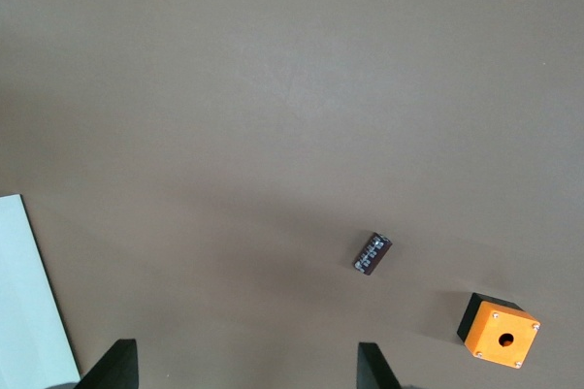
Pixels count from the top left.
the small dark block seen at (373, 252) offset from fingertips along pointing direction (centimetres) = 39.0
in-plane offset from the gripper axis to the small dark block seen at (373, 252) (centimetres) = right: 15.9, then down: 4.2
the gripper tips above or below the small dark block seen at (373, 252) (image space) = below
